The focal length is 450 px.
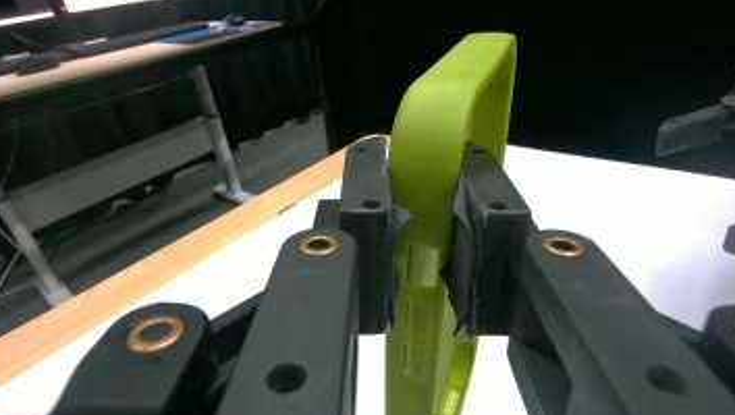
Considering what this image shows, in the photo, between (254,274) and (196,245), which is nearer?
(254,274)

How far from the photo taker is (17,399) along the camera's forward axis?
0.34 meters

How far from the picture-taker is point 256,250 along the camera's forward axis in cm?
46.9

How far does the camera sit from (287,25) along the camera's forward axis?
136.7cm

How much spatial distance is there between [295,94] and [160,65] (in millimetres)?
1528

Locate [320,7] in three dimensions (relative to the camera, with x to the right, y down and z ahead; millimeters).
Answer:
(-151, -653, 1454)

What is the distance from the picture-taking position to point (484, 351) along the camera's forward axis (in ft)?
1.05

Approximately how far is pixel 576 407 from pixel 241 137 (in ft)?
8.37

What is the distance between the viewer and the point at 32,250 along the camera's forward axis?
148.6cm

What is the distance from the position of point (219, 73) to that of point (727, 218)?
2258 millimetres

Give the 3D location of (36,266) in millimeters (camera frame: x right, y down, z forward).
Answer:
(-1082, 193, 1507)

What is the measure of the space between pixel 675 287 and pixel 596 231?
0.09 m

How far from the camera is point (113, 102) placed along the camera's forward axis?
186.7cm

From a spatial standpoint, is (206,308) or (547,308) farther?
(206,308)

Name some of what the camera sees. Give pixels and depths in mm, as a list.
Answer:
- case (443, 154): 95 mm

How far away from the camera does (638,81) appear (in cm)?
101.5

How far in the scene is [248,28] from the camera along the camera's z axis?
4.665 feet

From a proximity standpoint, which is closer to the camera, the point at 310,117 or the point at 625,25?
the point at 625,25
